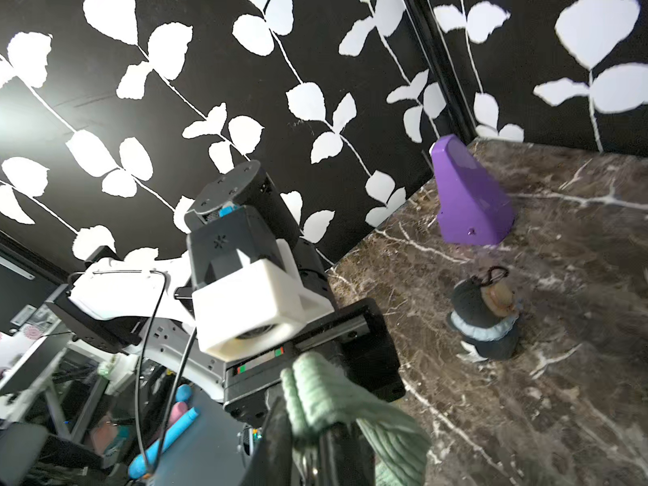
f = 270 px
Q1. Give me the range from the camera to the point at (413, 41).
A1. 67.5 centimetres

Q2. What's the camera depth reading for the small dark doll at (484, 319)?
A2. 37.3 centimetres

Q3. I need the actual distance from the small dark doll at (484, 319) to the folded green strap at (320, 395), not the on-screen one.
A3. 36.1 centimetres

